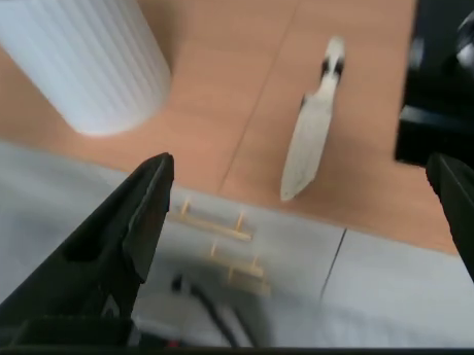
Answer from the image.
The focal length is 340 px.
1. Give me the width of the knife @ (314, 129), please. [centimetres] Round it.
The breadth of the knife @ (314, 129) is about 4 cm.
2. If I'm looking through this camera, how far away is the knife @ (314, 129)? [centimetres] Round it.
The knife @ (314, 129) lies at roughly 43 cm from the camera.
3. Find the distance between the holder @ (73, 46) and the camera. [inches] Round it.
From the lens, the holder @ (73, 46) is about 13 in away.
